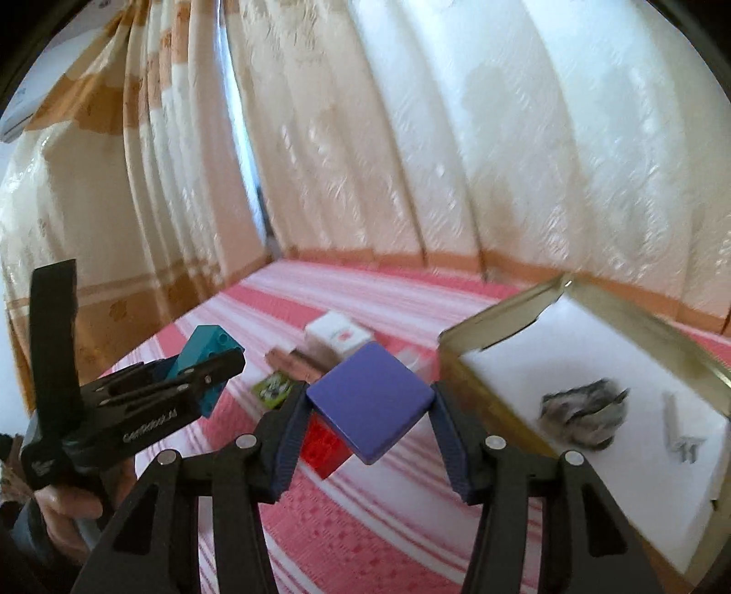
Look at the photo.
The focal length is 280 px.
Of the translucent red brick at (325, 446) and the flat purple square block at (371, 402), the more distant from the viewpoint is the translucent red brick.
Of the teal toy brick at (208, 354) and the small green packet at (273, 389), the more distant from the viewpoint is the small green packet.
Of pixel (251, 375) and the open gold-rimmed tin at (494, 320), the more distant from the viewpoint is pixel (251, 375).
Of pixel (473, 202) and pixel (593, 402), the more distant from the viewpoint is pixel (473, 202).
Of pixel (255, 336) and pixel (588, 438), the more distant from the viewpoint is pixel (255, 336).
